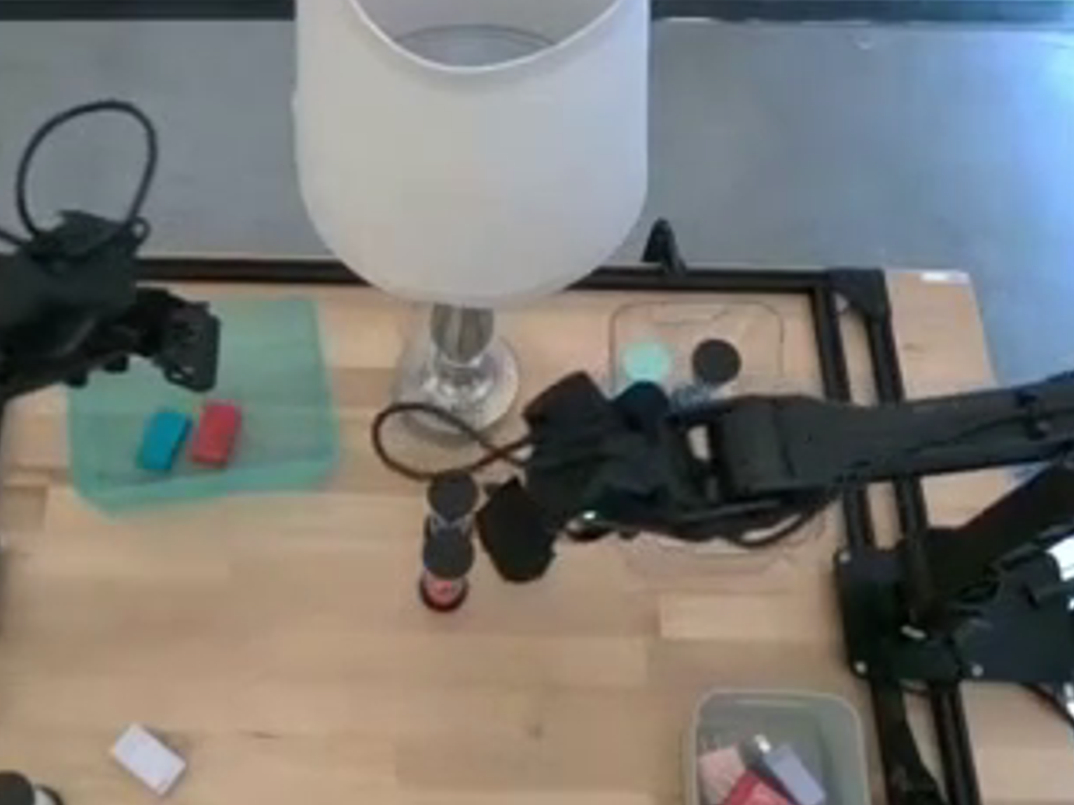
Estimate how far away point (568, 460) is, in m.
0.690
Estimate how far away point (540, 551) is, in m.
0.796
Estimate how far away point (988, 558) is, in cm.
84.1
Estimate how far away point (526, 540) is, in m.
0.789
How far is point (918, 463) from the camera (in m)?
0.659
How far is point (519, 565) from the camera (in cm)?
78.8
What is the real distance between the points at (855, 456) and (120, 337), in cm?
49.2
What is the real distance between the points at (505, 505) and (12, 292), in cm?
35.5
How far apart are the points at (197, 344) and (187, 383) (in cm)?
3.1
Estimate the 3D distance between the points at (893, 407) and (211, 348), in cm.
44.3
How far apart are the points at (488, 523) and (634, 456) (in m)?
0.139
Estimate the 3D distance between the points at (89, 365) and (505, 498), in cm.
30.6
